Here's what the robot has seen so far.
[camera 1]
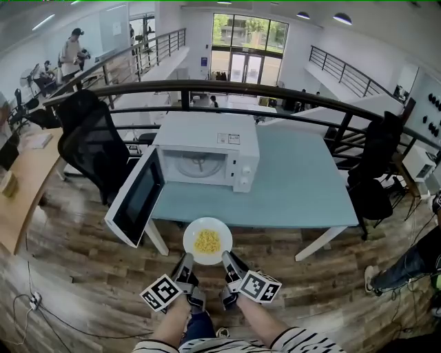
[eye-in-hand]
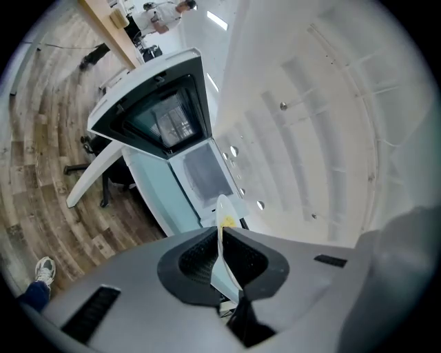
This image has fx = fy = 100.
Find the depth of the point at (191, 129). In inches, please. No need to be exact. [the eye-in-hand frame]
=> Around 14 inches.
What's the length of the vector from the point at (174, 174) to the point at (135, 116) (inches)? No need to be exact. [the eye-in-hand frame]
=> Around 14 inches.
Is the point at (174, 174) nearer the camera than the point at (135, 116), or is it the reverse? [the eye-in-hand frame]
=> The point at (135, 116).
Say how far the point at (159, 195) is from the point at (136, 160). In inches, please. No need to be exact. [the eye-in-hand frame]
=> Around 5 inches.
